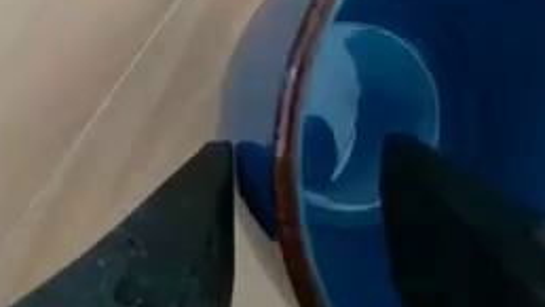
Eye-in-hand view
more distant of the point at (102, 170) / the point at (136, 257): the point at (102, 170)
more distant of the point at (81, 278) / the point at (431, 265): the point at (431, 265)
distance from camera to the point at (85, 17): 214 mm
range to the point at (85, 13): 214 mm
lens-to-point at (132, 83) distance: 219 mm
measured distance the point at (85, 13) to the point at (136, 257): 162 mm
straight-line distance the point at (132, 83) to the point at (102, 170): 29 mm
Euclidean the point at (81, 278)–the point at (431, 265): 42 mm
